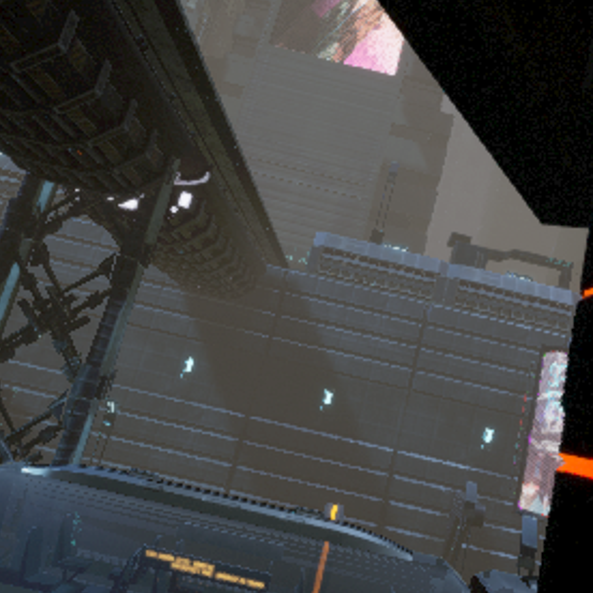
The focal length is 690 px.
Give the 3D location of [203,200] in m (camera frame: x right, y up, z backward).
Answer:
(-2.22, 2.45, -17.66)

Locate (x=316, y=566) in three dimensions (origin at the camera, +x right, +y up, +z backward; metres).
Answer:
(0.53, -5.31, -14.36)

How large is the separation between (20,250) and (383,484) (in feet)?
54.6

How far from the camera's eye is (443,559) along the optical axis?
1041 inches

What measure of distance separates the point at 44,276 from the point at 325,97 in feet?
66.8

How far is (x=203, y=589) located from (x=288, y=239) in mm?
29400

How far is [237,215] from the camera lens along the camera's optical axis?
847 inches

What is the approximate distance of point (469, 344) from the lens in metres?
27.9

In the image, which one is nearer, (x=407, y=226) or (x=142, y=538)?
(x=142, y=538)

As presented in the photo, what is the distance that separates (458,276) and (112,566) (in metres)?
19.6

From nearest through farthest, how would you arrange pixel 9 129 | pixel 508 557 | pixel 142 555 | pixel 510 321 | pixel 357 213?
pixel 142 555 < pixel 9 129 < pixel 508 557 < pixel 510 321 < pixel 357 213

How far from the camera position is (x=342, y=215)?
40.6 meters

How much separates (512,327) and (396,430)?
6.35m

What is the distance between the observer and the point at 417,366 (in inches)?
1100

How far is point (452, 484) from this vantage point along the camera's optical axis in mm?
27114

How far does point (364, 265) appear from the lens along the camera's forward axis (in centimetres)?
2920

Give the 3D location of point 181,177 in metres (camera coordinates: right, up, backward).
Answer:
(-2.68, 2.96, -17.23)

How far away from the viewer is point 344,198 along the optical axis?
134ft

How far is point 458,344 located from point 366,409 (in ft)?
15.0

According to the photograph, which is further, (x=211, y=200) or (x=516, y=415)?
(x=516, y=415)

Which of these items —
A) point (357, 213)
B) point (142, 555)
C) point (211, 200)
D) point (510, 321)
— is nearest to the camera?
point (142, 555)

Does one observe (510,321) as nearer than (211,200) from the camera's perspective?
No

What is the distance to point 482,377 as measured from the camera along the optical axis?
2761cm
